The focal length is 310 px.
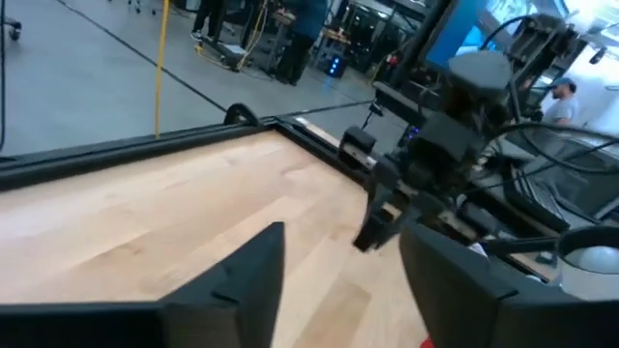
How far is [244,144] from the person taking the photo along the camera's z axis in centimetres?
59.5

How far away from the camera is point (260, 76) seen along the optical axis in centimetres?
443.7

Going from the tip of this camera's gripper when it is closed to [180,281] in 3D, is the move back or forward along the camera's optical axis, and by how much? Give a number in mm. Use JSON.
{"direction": "forward", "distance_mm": 190}

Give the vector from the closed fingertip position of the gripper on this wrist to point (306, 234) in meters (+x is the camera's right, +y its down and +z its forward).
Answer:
(-0.019, 0.061, 0.334)

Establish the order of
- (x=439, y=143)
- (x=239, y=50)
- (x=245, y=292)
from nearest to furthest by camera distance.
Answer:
(x=245, y=292) < (x=439, y=143) < (x=239, y=50)

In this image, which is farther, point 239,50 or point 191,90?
point 239,50

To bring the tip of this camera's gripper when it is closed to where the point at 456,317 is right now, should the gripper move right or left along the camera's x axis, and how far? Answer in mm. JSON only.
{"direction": "right", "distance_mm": 23}

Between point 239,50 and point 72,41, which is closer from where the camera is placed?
point 72,41

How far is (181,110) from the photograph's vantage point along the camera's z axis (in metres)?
2.582

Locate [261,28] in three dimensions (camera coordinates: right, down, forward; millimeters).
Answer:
(-709, -2095, 4389)

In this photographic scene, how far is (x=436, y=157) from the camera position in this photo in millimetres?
312

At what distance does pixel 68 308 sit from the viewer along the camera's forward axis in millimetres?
35

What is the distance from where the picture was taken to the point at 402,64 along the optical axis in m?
1.083

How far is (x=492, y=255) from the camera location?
0.601 m

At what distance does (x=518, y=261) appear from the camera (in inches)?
25.06

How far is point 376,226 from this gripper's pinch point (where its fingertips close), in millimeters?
193

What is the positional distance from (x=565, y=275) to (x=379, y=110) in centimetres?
83.1

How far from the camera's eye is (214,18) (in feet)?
14.086

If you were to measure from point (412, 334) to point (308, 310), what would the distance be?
0.134 metres

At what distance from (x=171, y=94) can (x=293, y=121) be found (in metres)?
2.411

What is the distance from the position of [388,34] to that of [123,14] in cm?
384.1

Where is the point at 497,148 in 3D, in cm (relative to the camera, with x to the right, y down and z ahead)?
(67.3, -10.6, 113.0)

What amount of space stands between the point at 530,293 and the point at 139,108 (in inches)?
104.81

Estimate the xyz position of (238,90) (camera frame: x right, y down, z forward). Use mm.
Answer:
(-836, -989, 3556)

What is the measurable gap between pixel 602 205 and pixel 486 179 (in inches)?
39.18

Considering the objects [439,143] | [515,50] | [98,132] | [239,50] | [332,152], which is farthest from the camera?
[239,50]

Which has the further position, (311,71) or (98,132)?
(311,71)
